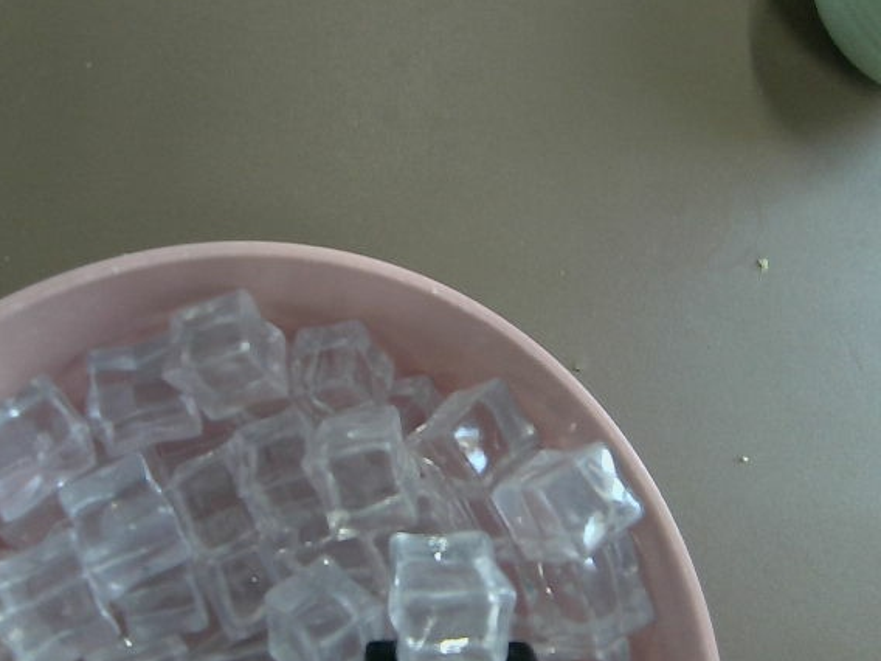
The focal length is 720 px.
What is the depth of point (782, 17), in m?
0.342
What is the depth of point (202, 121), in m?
0.265
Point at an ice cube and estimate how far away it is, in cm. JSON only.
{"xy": [24, 447], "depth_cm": 16.8}
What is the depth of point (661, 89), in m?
0.316
